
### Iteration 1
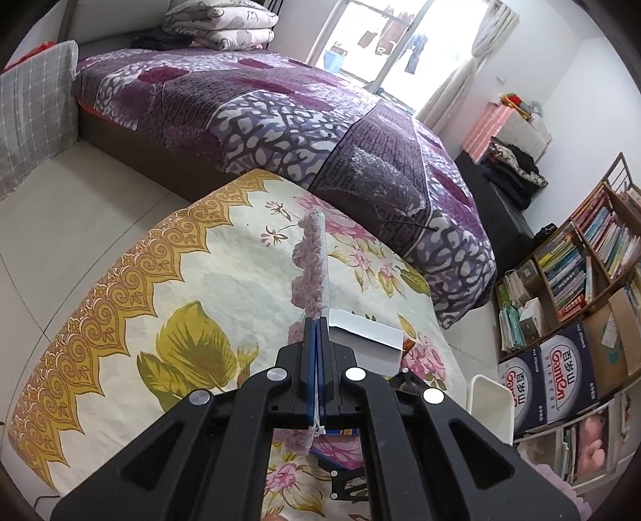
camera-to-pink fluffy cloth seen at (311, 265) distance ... 14.8 cm.

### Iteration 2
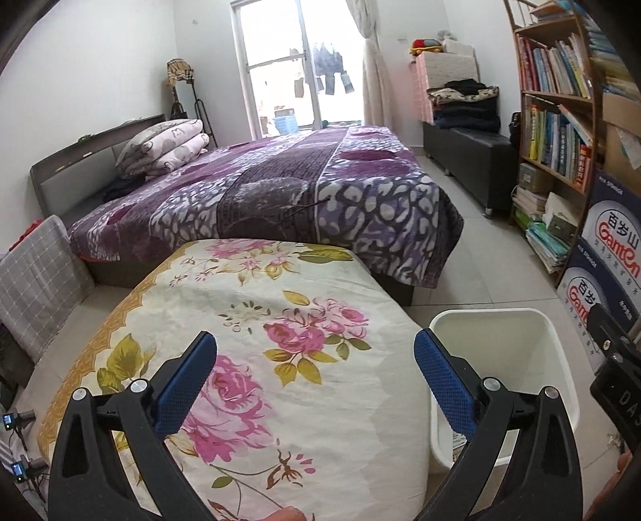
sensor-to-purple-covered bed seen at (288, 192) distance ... 55.1 cm.
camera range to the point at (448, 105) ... 123.5 cm.
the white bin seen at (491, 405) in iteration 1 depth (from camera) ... 43.6 cm.
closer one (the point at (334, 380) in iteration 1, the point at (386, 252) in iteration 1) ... The point at (334, 380) in iteration 1.
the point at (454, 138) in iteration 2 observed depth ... 121.4 cm.
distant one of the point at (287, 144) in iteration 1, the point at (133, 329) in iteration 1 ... The point at (287, 144) in iteration 1.
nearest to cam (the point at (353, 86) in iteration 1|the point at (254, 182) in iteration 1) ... The point at (254, 182) in iteration 1.
